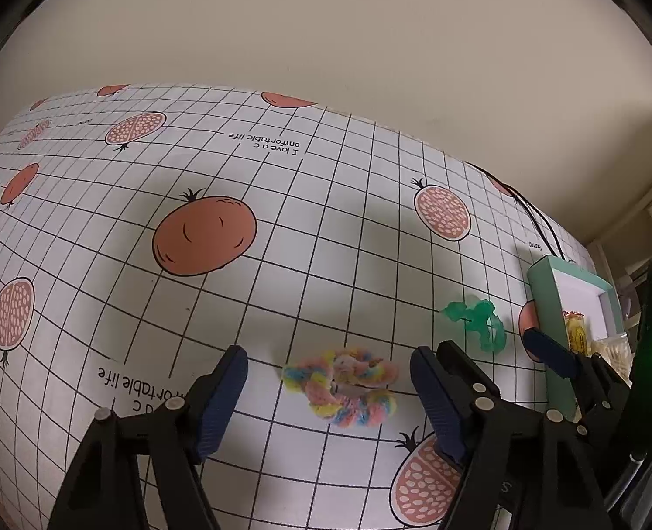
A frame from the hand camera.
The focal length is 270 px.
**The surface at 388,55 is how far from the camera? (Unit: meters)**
0.257 m.

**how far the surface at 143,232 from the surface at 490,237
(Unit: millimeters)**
295 mm.

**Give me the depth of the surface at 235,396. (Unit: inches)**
3.6 in.

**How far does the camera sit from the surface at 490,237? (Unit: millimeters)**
228 mm.

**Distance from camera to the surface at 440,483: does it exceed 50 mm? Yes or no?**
Yes.

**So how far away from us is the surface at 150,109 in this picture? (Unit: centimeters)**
22.1 cm.

